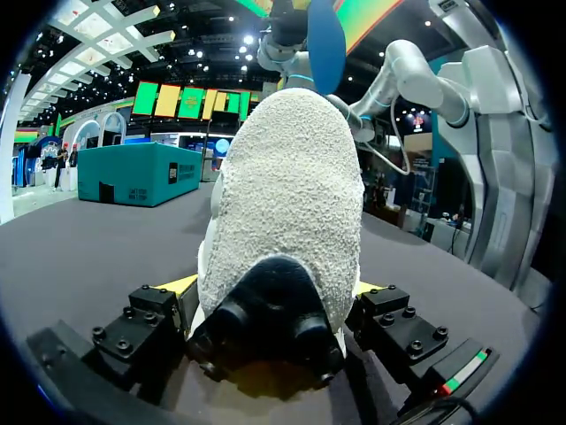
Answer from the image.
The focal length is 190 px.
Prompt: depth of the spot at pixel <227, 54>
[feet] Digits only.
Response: 13.0

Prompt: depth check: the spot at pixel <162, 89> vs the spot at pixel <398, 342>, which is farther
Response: spot at pixel <162, 89>

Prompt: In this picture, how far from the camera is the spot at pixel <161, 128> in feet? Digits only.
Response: 15.2

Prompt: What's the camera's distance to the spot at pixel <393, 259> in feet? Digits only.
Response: 0.7

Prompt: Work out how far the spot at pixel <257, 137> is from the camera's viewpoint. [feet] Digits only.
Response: 0.2

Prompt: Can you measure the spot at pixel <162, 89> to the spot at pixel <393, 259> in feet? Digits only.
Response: 22.8

